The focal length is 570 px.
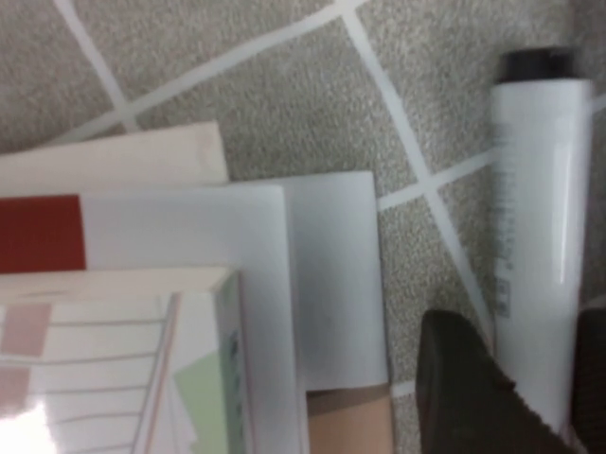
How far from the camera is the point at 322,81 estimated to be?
0.115 meters

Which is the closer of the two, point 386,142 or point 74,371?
point 74,371

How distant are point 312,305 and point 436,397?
0.045m

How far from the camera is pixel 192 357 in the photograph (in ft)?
0.298

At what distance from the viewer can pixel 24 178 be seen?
4.16 inches

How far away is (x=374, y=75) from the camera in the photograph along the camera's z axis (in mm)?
115

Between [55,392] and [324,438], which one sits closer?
[55,392]

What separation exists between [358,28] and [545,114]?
0.039 metres

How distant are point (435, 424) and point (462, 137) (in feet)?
0.213

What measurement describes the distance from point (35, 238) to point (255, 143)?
0.045 meters

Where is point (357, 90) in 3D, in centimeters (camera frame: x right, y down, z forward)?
(1.2, -2.9, 11.6)

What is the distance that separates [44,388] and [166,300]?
2.5cm

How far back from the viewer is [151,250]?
0.102 m

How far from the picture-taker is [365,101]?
0.380ft

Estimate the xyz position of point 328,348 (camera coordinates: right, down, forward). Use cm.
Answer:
(0.7, 2.4, 12.3)

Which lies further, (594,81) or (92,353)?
(594,81)

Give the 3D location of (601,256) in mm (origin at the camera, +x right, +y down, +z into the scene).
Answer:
(63, 4, 119)

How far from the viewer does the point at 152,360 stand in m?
0.090

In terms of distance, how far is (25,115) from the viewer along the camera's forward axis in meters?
0.117

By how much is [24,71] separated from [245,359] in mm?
73

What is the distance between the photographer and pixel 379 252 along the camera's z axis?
120mm
